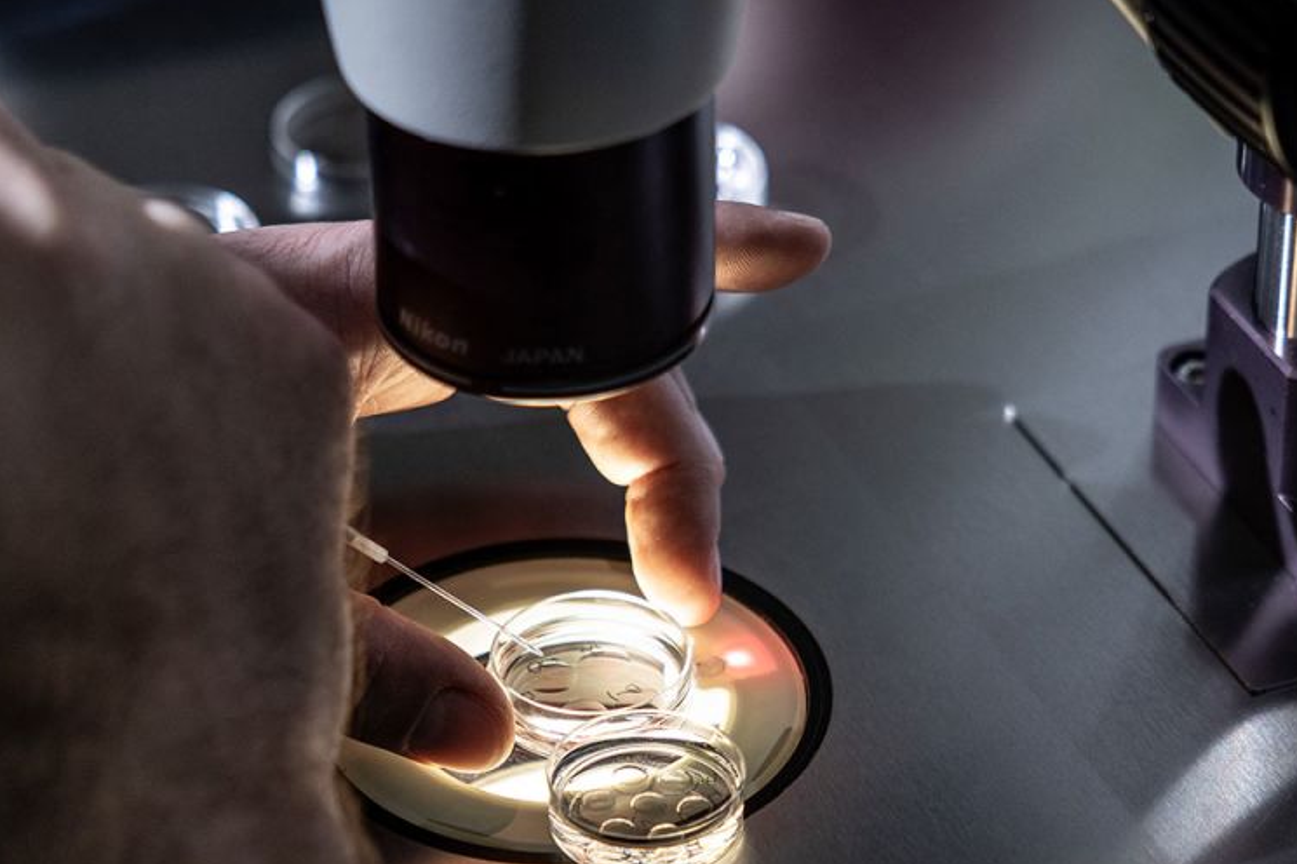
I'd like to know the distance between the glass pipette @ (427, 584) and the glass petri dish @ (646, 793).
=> 7.2 centimetres
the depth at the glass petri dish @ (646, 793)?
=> 59.2 centimetres
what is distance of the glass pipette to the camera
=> 64.1 centimetres
